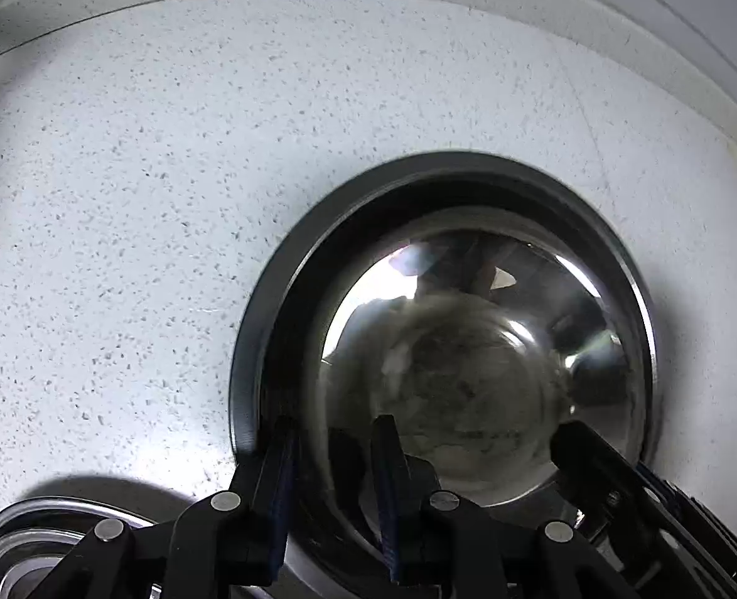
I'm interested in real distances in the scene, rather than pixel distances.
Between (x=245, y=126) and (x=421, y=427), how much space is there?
0.603ft

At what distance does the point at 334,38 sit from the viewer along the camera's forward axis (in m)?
0.21

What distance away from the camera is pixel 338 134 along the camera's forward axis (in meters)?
0.21

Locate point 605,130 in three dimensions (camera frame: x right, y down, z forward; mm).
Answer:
(207, -147, 260)

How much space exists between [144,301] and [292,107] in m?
0.14

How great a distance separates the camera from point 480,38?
9.66 inches

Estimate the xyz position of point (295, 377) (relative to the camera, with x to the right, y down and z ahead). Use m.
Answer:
(-0.025, 0.027, 0.131)

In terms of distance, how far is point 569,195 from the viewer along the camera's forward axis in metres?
0.14

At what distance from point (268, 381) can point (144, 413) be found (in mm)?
96

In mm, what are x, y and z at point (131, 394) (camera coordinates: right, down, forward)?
(-120, 47, 164)

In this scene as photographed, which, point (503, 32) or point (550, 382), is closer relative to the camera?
point (550, 382)

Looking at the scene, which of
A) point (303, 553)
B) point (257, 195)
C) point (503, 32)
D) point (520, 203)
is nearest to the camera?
point (303, 553)

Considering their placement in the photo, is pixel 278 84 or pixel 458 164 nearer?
pixel 458 164

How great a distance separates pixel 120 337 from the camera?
0.549ft

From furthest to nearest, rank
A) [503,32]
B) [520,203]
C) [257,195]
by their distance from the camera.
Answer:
[503,32], [257,195], [520,203]

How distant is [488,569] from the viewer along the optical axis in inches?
2.13

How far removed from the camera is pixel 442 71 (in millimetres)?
229

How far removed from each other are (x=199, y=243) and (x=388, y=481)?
15.2 cm

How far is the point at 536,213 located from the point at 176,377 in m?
0.18

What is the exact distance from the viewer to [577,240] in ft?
0.49

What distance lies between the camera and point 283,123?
200 millimetres

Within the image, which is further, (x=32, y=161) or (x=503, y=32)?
(x=503, y=32)

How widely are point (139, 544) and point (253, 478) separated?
3.5 cm
